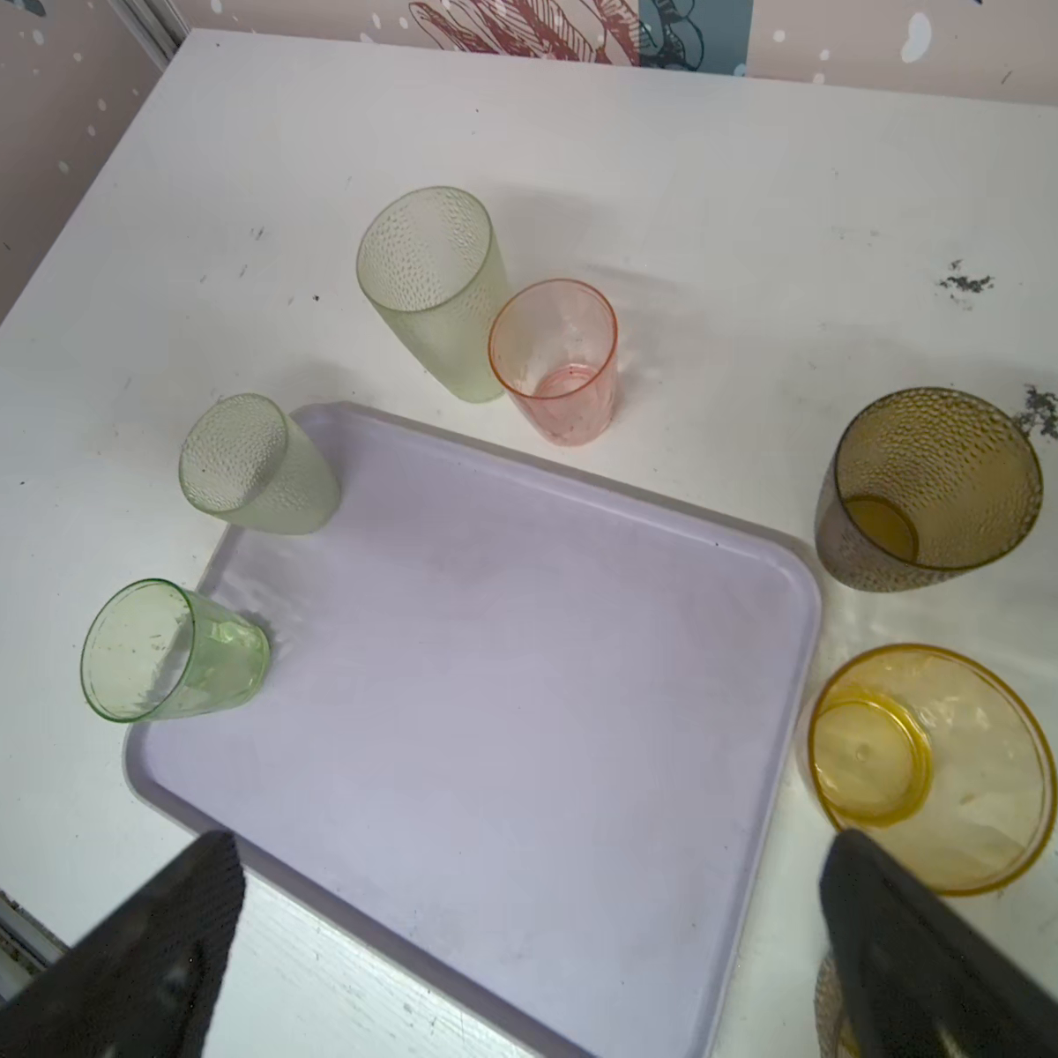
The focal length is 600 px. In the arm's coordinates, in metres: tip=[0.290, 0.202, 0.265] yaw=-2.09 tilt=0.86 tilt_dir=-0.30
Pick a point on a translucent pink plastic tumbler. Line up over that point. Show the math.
Translucent pink plastic tumbler: at (555, 324)
Going straight down, the gripper lands at: (641, 789)
Gap right in the picture ≈ -0.031 m
Gap up in the picture ≈ 0.250 m
Picture right, in the arm's axes = (cos(yaw), sin(yaw)) = (cos(-2.09), sin(-2.09)) = (-0.496, -0.868)
Picture up, in the arm's axes = (-sin(yaw), cos(yaw)) = (0.868, -0.496)
Move = gap right × picture right + gap up × picture up = -0.031 × (-0.496, -0.868) + 0.250 × (0.868, -0.496) = (0.232, -0.097) m
Target = tip + move = (0.290, 0.202) + (0.232, -0.097) = (0.522, 0.105) m
Distance to move = √(0.232² + (-0.097)²) = 0.251 m
Lined up already (within 0.02 m)? 0.251 ≥ 0.02, so no
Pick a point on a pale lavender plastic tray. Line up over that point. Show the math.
Pale lavender plastic tray: at (496, 765)
Going straight down, the gripper lands at: (641, 789)
Gap right in the picture ≈ -0.082 m
Gap up in the picture ≈ 0.012 m
Picture right, in the arm's axes = (cos(yaw), sin(yaw)) = (cos(-2.09), sin(-2.09)) = (-0.496, -0.868)
Picture up, in the arm's axes = (-sin(yaw), cos(yaw)) = (0.868, -0.496)
Move = gap right × picture right + gap up × picture up = -0.082 × (-0.496, -0.868) + 0.012 × (0.868, -0.496) = (0.051, 0.065) m
Target = tip + move = (0.290, 0.202) + (0.051, 0.065) = (0.341, 0.267) m
Distance to move = √(0.051² + 0.065²) = 0.083 m
Lined up already (within 0.02 m)? 0.083 ≥ 0.02, so no
